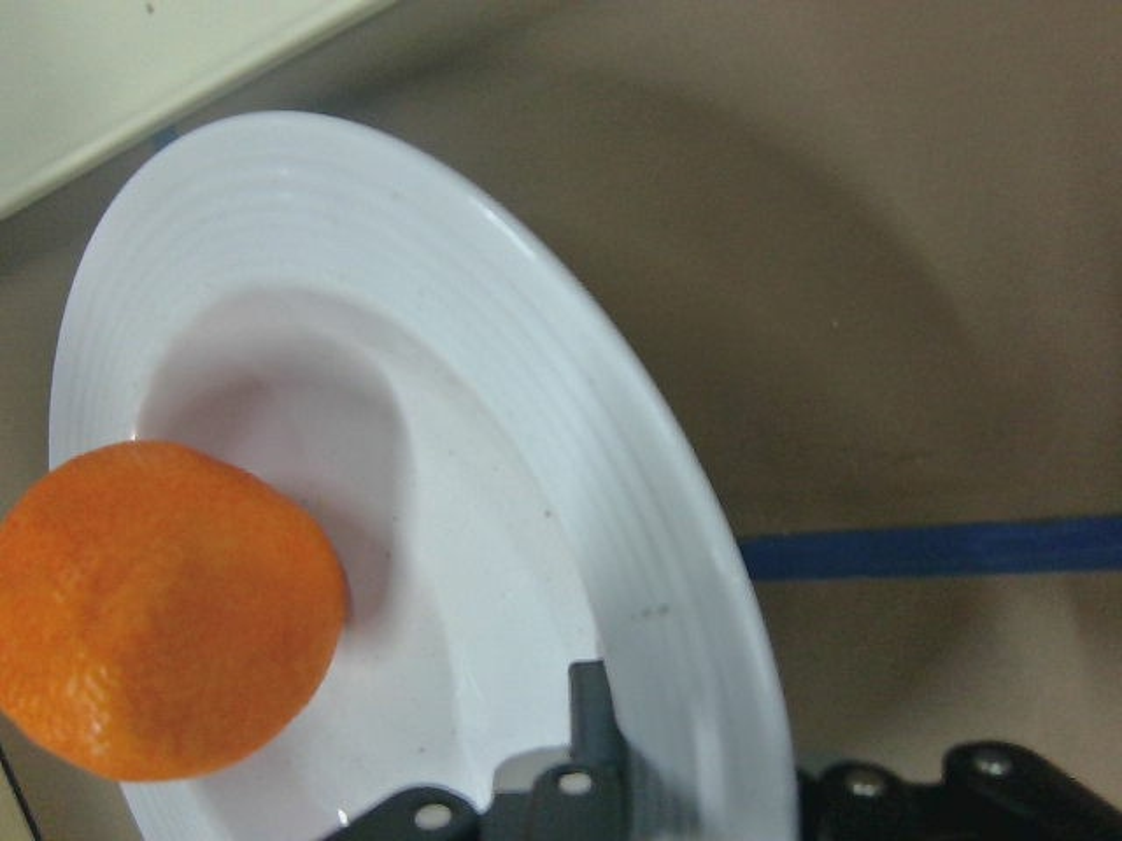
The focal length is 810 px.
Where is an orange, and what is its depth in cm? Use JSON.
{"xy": [172, 594], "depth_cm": 16.1}
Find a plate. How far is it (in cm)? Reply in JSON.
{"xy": [302, 302], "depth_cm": 15.6}
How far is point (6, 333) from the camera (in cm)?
25.7
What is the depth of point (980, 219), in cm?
12.6
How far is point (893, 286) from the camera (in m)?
0.135
